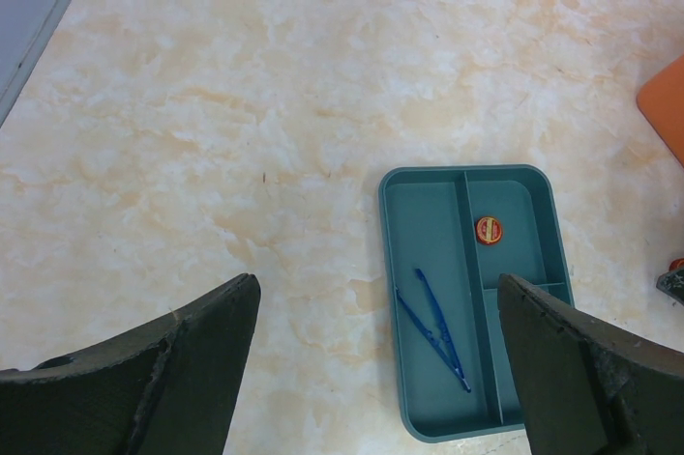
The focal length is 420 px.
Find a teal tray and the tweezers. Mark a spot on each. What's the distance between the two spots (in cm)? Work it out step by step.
Teal tray: at (436, 198), depth ≈ 37.8 cm
Tweezers: at (450, 357), depth ≈ 34.4 cm
Offset across the image ≈ 13.4 cm
Depth offset = 37.8 - 34.4 = 3.4 cm
Distance = √(offset across the image² + depth offset²) = √(13.4² + 3.4²) = 13.8 cm
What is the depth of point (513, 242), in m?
0.380
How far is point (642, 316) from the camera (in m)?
0.385
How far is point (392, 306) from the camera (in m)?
0.326
